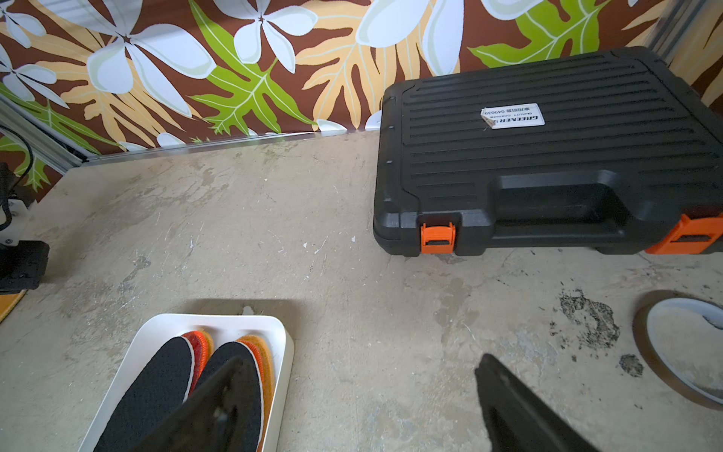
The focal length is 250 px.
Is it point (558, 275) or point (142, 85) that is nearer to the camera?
point (558, 275)

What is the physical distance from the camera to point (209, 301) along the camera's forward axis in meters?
0.346

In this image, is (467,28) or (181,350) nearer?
(181,350)

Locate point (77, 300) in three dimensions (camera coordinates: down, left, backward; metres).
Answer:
(0.107, 0.427, -0.383)

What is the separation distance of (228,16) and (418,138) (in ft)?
1.082

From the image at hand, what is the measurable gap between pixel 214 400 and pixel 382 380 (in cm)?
22.1

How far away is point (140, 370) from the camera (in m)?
0.285

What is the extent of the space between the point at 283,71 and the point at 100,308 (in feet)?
1.439

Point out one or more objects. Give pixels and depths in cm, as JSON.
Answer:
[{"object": "red-patterned insole", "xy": [199, 346], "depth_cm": 28.2}]

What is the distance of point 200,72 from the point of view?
1.443 ft

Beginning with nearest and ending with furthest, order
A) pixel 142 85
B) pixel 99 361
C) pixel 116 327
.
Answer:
pixel 99 361
pixel 116 327
pixel 142 85

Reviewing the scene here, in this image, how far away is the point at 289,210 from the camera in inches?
16.13

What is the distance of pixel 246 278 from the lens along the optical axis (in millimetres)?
354

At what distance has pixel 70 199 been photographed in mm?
526

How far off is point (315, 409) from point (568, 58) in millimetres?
534

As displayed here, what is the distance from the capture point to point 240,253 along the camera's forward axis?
1.245 feet

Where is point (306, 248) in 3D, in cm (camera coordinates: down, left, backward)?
(3.0, 7.7, -36.6)

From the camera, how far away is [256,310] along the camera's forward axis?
0.327 meters
